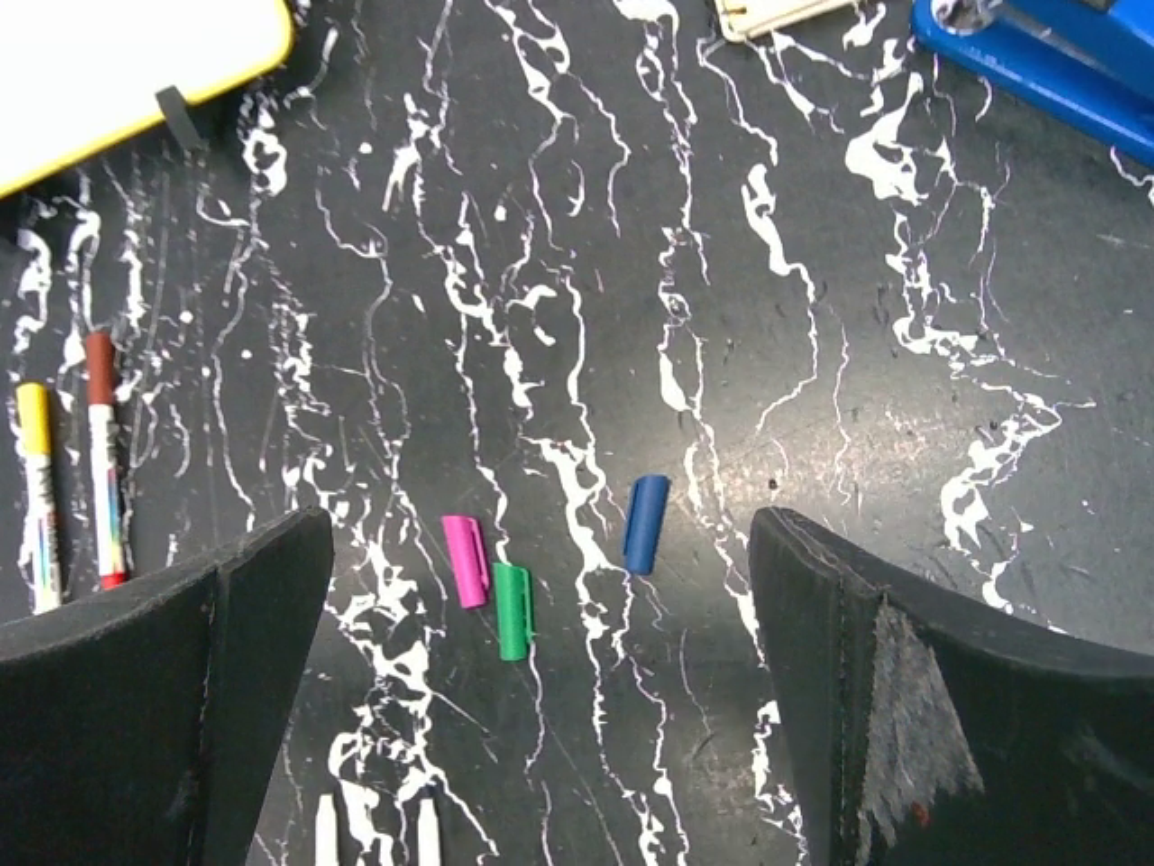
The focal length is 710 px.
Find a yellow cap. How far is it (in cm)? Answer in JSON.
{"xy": [29, 396], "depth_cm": 39.8}
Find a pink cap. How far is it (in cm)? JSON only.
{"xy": [462, 531], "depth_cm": 31.7}
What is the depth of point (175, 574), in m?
0.101
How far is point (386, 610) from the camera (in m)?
0.331
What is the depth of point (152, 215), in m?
0.406
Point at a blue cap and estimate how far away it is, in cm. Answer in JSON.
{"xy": [651, 488], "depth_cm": 29.6}
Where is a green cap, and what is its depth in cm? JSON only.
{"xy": [514, 599], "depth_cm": 30.5}
